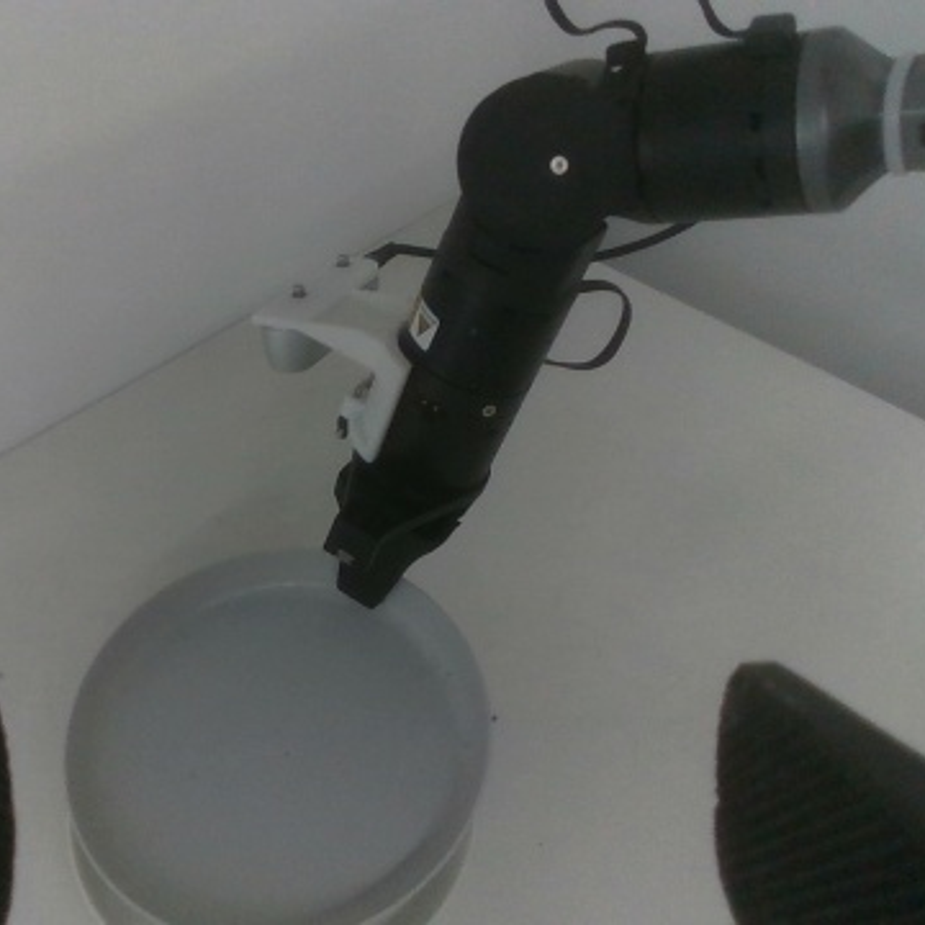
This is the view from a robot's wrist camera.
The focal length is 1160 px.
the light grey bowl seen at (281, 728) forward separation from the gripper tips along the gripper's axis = 34 cm
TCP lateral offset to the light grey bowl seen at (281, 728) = left: 2 cm
